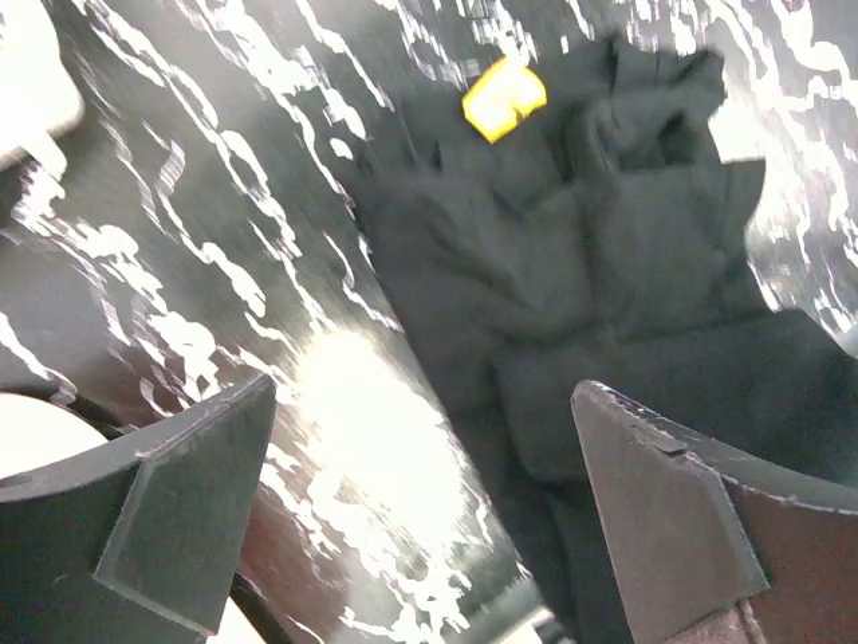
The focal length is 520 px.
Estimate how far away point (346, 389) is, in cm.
36.5
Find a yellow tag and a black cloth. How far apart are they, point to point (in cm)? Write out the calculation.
Yellow tag: at (507, 93), depth ≈ 35.1 cm
Black cloth: at (558, 255), depth ≈ 36.6 cm
Offset in the image plane ≈ 11.4 cm
Depth offset = 36.6 − 35.1 = 1.5 cm
Distance = √(offset in the image plane² + depth offset²) = √(11.4² + 1.5²) = 11.5 cm
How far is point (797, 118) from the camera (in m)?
0.371
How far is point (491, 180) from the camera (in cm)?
35.8
